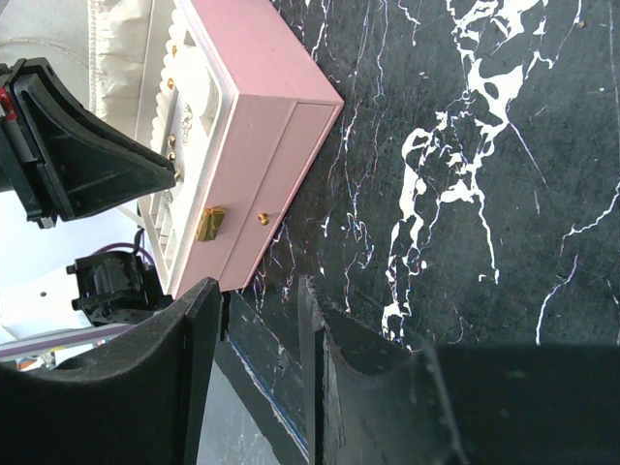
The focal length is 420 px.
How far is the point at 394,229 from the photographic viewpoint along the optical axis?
0.837ft

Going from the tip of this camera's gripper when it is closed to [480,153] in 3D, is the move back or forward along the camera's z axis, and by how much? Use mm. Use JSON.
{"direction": "forward", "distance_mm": 57}

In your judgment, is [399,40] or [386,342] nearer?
[386,342]

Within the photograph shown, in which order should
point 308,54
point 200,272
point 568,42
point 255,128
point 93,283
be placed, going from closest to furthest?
1. point 568,42
2. point 255,128
3. point 308,54
4. point 200,272
5. point 93,283

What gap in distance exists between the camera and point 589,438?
0.101 feet

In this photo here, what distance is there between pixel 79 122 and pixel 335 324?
27.4 cm

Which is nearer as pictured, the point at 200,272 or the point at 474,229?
the point at 474,229

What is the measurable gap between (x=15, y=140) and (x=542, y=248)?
0.981ft

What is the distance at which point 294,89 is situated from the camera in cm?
26.3

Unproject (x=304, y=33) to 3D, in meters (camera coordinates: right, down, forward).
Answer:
(-0.004, -0.146, 0.309)

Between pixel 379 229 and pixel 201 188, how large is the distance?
0.12 meters

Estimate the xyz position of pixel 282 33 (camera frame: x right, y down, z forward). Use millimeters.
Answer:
(-21, -147, 310)

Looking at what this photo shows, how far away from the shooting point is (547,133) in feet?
0.59

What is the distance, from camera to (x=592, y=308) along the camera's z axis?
0.17 m

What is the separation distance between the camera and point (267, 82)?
25.5cm

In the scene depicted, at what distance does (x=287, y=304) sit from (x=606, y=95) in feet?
0.88

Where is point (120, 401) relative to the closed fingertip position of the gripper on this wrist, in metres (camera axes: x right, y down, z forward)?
(-0.007, 0.005, -0.092)

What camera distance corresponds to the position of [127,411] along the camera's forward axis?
5.9 centimetres

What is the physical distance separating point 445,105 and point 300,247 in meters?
0.16

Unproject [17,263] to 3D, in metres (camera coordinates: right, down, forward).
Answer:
(-0.524, 0.055, 0.709)

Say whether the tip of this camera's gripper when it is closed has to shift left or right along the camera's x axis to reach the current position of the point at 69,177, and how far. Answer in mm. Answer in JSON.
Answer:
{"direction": "left", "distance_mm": 150}

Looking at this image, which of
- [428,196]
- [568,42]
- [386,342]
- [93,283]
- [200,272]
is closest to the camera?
[386,342]

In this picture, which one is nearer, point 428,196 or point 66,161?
point 428,196

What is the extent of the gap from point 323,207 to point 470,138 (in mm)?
127

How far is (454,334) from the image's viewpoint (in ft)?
0.74

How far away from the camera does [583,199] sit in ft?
0.56

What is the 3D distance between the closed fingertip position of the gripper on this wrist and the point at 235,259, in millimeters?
231
